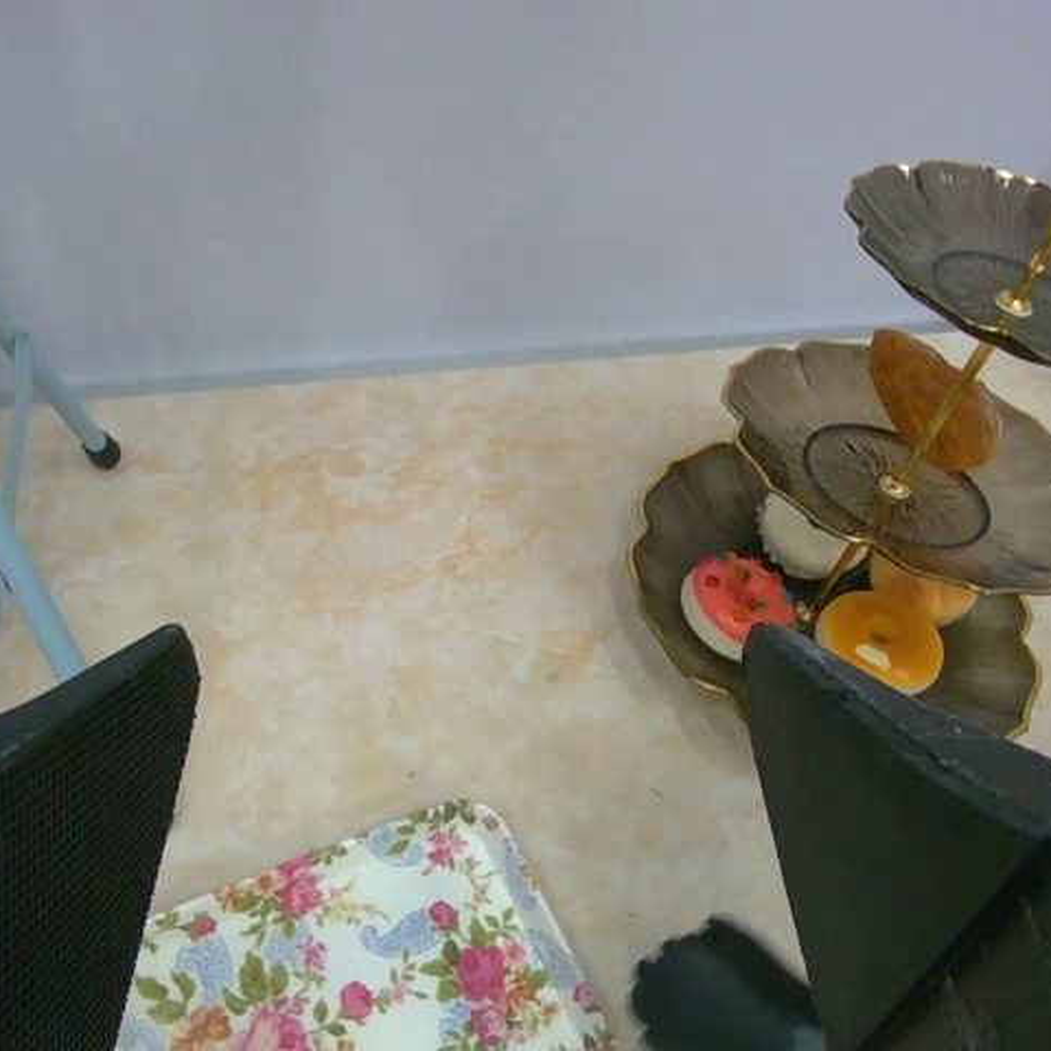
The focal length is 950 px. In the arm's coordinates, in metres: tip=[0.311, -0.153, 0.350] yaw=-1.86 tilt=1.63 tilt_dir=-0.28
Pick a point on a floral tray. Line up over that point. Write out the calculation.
Floral tray: pixel (386, 946)
Going straight down, the gripper lands: below the picture
Gap right in the picture ≈ 0.008 m
Gap up in the picture ≈ 0.069 m
Picture right, in the arm's axes = (cos(yaw), sin(yaw)) = (cos(-1.86), sin(-1.86)) = (-0.285, -0.958)
Picture up, in the arm's axes = (-sin(yaw), cos(yaw)) = (0.958, -0.285)
Move = gap right · picture right + gap up · picture up = 0.008 · (-0.285, -0.958) + 0.069 · (0.958, -0.285) = (0.064, -0.027) m
Target = tip + move = (0.311, -0.153) + (0.064, -0.027) = (0.375, -0.180) m
Length of the move = √(0.064² + (-0.027)²) = 0.069 m
Already lined up (within 0.02 m)? 0.069 ≥ 0.02, so no
